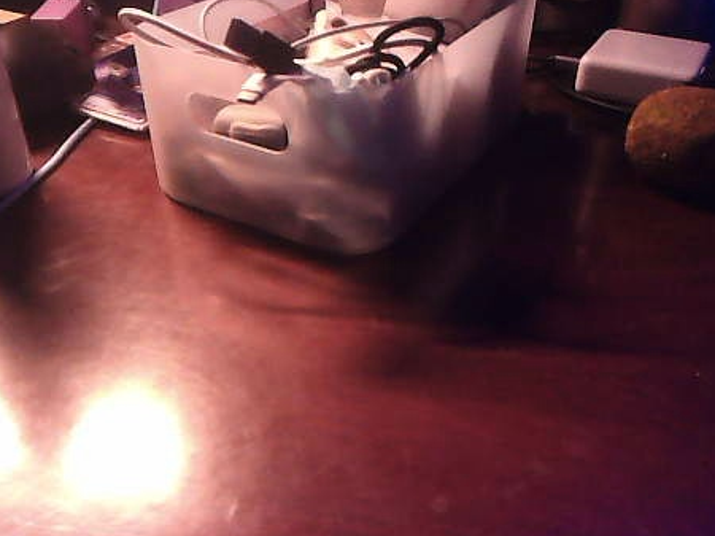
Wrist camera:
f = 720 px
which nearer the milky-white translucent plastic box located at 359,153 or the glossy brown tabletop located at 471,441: the glossy brown tabletop
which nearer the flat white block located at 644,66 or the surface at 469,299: the surface at 469,299
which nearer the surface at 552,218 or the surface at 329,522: the surface at 329,522
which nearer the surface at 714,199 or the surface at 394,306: the surface at 394,306
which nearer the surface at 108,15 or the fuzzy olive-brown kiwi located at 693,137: the fuzzy olive-brown kiwi located at 693,137
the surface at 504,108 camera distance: 45.2 centimeters
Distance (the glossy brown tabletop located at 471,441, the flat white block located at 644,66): 34.6 centimeters
